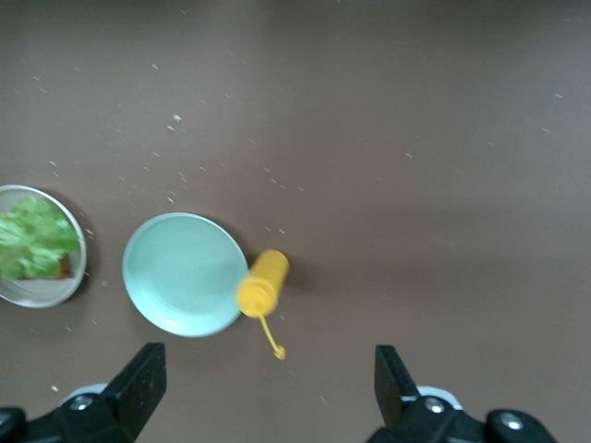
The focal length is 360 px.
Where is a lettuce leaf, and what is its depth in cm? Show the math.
Pixel: (38, 234)
Edges: (39, 198), (39, 277)
Size in the image = 277 - 198 = 79 px
True size ≈ 12.4 cm
Depth = focal length · true size / size in the image = 360 · 12.4 / 79 = 56.5 cm
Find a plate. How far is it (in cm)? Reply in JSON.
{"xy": [186, 268], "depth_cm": 56.7}
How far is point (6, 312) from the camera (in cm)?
61.9
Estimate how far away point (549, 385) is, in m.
0.559
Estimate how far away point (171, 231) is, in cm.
55.0
